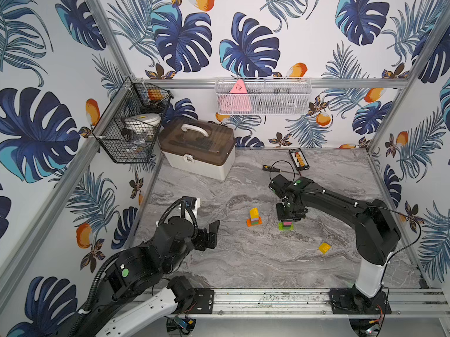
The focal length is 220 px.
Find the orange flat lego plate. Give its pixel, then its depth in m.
(249, 223), 0.941 m
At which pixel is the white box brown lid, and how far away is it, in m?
(202, 147), 0.995 m
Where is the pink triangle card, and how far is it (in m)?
(237, 101), 0.884 m
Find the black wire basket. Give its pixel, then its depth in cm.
(128, 126), 81.5 cm
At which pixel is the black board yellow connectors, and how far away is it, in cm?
(298, 158), 117.0 cm
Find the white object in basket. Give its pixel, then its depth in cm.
(144, 122), 81.1 cm
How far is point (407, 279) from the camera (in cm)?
81.3
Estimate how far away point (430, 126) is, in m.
0.843
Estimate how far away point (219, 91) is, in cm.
96.6
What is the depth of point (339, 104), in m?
1.046
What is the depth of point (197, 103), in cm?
105.6
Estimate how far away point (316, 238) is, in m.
0.911
